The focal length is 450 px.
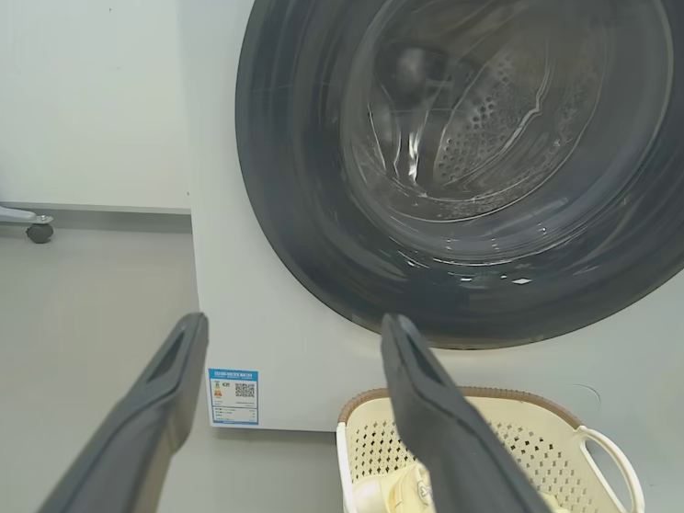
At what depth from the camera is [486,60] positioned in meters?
0.450

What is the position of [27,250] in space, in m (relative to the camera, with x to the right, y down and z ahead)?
(-0.800, -0.015, 1.060)

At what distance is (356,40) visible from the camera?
40.0cm

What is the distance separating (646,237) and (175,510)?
2.014 feet

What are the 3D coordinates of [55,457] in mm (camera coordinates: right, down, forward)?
(-400, 283, 583)

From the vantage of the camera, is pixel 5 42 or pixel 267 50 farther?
pixel 5 42

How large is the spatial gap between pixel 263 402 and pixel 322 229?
28.2 cm

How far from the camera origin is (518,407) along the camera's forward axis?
1.921 ft

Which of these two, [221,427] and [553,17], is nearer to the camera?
[553,17]

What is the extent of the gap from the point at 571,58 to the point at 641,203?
0.514ft

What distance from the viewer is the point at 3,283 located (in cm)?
93.0

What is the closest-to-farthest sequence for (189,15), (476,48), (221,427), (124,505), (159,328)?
(124,505)
(189,15)
(476,48)
(221,427)
(159,328)

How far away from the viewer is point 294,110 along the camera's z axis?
0.402 meters

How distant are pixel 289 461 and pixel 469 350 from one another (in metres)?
0.294

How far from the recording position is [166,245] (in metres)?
1.129

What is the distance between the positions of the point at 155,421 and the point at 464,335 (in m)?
0.472

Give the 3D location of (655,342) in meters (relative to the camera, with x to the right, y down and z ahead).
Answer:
(0.384, 0.106, 0.588)

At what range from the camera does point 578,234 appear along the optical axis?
19.48 inches

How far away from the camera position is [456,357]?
578 millimetres

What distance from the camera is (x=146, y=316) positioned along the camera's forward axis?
87.0 cm

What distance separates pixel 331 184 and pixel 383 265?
10.3 cm

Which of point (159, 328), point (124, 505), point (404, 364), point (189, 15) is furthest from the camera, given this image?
point (159, 328)

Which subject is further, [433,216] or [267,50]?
[433,216]
